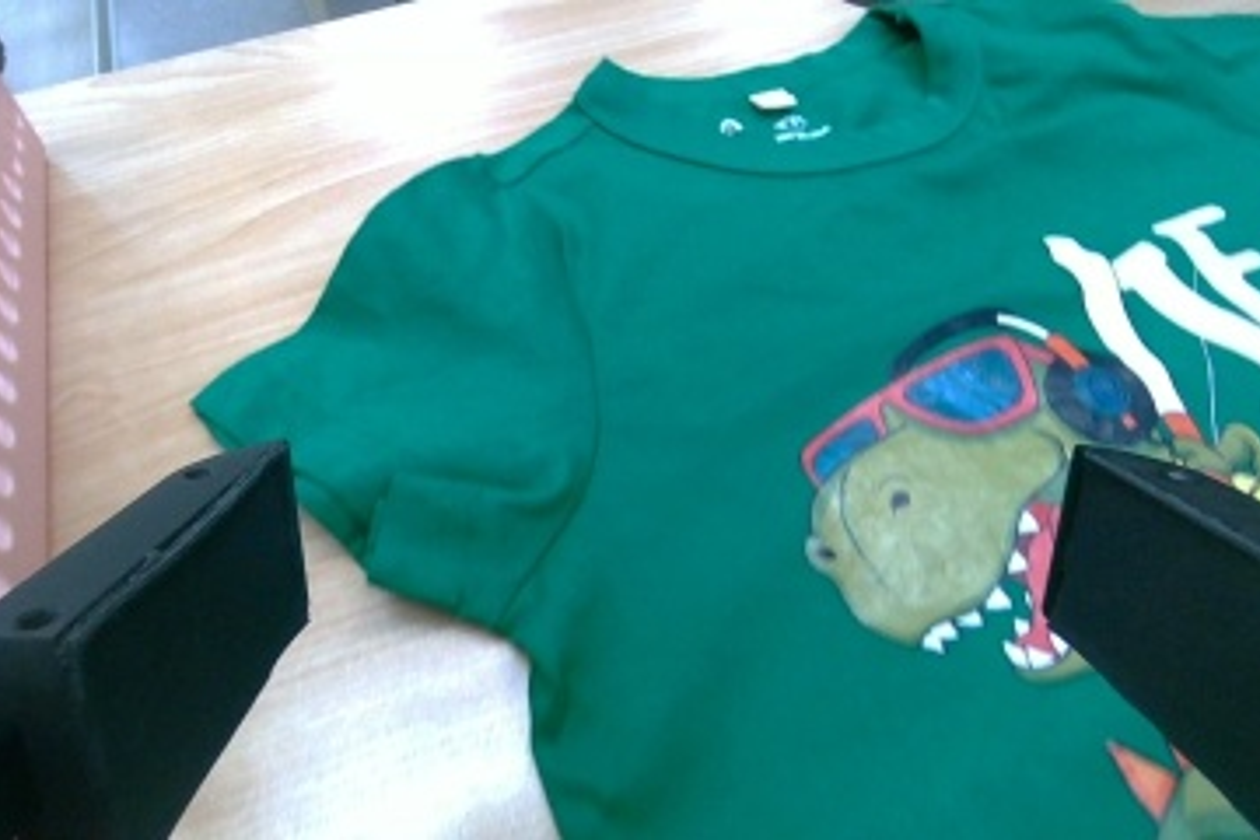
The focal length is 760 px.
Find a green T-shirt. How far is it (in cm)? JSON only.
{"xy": [715, 351], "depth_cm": 21.5}
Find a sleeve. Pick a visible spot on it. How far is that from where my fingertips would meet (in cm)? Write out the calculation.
Where the fingertips would meet: pixel (674, 463), depth ≈ 11.2 cm
Sleeve: pixel (421, 393), depth ≈ 20.7 cm
Ahead = object depth − fingertip depth = 20.7 − 11.2 = 9.5 cm
Right of the fingertips ≈ -6.0 cm
Down from the fingertips ≈ -1.3 cm
Distance = √(ahead² + right² + down²) = √(9.5² + (-6.0)² + (-1.3)²) = 11.3 cm
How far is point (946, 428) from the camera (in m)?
0.197
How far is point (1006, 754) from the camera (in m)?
0.150
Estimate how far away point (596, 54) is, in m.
0.320
